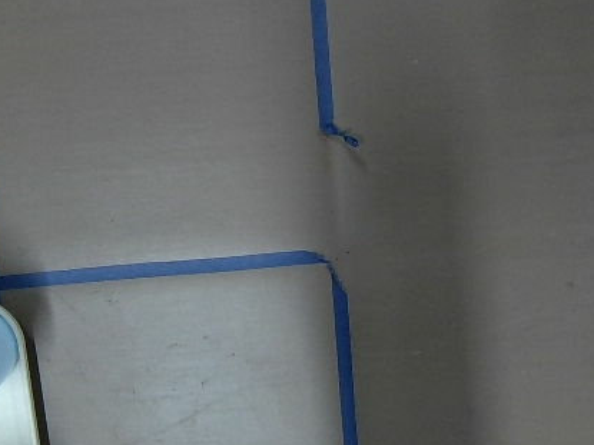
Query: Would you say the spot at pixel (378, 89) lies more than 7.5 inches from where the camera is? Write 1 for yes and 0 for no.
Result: 1
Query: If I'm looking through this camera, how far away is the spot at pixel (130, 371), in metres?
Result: 0.465 metres.
